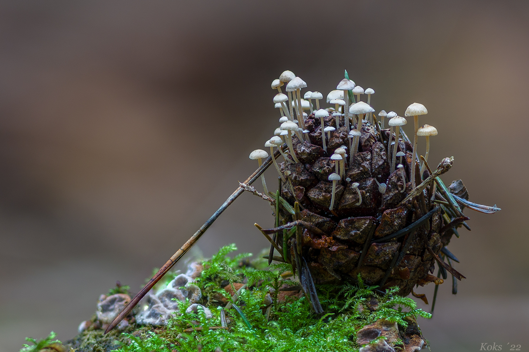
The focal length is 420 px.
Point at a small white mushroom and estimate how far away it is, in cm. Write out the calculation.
Position in the image: (415, 114)
Edges: (412, 188), (415, 103)
Apparent size = √((415 − 412)² + (188 − 103)²) = 85 px
Physical size ≈ 1.6 cm
Depth = focal length × physical size ÷ apparent size = 420 × 1.6 ÷ 85 = 7.9 cm
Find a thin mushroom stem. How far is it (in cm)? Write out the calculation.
Position in the image: (414, 149)
Edges: (412, 188), (416, 115)
Apparent size = √((416 − 412)² + (188 − 115)²) = 73 px
Physical size ≈ 1.4 cm
Depth = focal length × physical size ÷ apparent size = 420 × 1.4 ÷ 73 = 8.1 cm
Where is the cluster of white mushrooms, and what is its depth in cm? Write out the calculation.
Position in the image: (348, 120)
Edges: (280, 118), (429, 140)
Apparent size = √((429 − 280)² + (140 − 118)²) = 151 px
Physical size ≈ 3.1 cm
Depth = focal length × physical size ÷ apparent size = 420 × 3.1 ÷ 151 = 8.6 cm
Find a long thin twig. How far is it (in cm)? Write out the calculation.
Position in the image: (190, 242)
Edges: (104, 332), (284, 145)
Apparent size = √((284 − 104)² + (332 − 145)²) = 260 px
Physical size ≈ 5.3 cm
Depth = focal length × physical size ÷ apparent size = 420 × 5.3 ÷ 260 = 8.6 cm
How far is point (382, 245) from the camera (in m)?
0.082
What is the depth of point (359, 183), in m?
0.082
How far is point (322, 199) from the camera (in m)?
0.083
